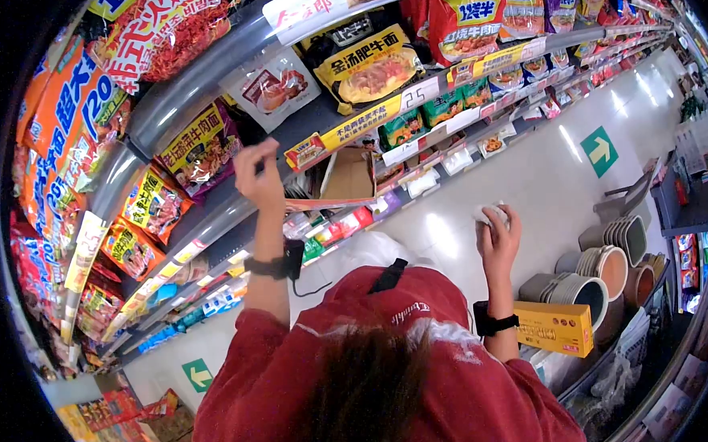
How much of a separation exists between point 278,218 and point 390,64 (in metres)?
0.291

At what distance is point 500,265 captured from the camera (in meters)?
0.354

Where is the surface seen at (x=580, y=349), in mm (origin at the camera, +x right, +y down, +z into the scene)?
(810, 488, 510)

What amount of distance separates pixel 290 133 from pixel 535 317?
3.587ft

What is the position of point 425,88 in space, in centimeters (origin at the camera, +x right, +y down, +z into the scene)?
(12.1, -23.1, 37.2)

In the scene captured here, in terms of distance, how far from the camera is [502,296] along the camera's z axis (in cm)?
35.3

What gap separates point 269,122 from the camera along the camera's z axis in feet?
1.308

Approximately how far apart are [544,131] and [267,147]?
1505 mm

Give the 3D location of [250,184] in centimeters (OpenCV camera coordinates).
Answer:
(-13.8, -4.7, 30.4)

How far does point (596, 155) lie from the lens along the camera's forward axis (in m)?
1.057

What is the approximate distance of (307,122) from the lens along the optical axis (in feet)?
1.315

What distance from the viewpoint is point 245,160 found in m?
0.295

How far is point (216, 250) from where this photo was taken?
2.264 ft

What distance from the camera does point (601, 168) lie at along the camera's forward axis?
3.382ft

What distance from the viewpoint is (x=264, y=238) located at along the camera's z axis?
1.138 ft

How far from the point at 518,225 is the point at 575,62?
897 mm

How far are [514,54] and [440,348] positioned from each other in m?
0.554
